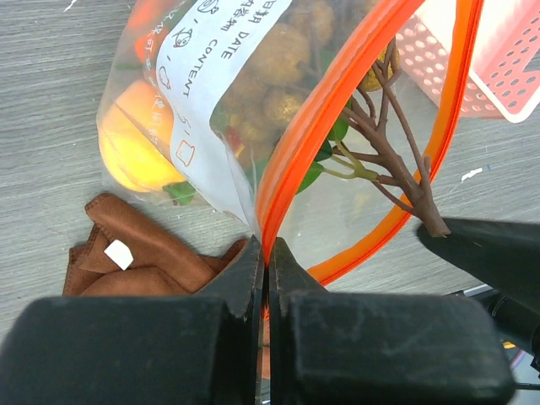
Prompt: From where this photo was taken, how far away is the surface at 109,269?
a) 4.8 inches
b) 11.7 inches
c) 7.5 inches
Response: b

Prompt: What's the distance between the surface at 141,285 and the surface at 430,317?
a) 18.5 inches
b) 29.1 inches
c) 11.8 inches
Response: c

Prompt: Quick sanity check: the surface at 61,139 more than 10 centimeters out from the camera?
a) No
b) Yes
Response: b

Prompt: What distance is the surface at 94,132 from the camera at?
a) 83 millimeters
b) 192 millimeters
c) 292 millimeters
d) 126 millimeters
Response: c

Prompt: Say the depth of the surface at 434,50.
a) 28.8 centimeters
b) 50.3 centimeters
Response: a

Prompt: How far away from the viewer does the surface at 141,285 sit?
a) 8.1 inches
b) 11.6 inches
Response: b

